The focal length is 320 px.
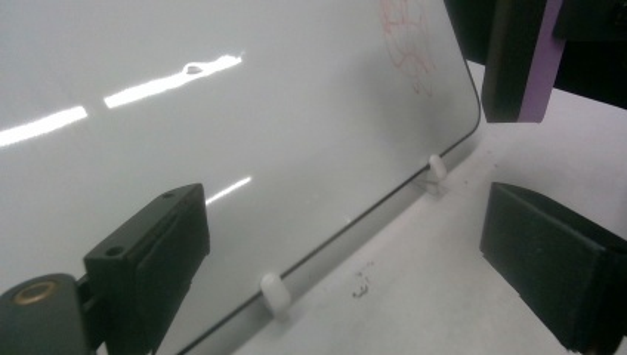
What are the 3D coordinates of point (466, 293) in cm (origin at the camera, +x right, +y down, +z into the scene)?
(10.2, 7.8, 21.4)

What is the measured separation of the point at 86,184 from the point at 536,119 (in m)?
0.230

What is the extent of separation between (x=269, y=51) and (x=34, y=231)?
0.146m

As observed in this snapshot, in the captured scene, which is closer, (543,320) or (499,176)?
(543,320)

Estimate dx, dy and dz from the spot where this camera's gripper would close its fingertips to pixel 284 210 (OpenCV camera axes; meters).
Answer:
(-0.027, 0.012, 0.077)

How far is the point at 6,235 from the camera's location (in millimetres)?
125

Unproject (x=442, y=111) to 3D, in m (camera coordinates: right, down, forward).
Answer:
(0.115, -0.059, 0.286)

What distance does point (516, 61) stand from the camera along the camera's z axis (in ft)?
0.532

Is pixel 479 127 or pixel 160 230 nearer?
pixel 160 230

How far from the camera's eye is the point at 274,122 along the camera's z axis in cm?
19.1

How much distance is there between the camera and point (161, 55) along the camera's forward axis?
160 mm

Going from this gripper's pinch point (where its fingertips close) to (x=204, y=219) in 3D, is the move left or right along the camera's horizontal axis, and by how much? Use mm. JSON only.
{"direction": "left", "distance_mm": 41}

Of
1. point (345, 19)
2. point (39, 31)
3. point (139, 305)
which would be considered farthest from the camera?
point (345, 19)

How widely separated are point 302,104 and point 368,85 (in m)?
0.063

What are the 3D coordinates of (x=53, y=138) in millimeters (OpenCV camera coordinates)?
(-110, -17, 134)

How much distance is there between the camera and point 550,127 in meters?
0.369

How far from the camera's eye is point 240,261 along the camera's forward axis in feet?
0.569

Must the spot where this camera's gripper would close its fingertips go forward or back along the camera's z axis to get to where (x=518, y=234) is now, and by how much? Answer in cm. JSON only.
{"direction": "back", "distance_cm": 3.3}

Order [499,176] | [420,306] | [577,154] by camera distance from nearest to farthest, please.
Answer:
1. [420,306]
2. [499,176]
3. [577,154]

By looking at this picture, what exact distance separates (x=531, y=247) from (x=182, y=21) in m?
0.181

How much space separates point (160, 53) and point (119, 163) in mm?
58

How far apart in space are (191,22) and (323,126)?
0.314 ft

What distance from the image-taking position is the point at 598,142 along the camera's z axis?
35.1 centimetres

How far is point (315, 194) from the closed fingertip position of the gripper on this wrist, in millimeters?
90

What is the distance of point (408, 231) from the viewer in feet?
0.821

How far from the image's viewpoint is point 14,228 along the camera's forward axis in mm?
126

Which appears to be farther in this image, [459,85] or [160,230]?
[459,85]
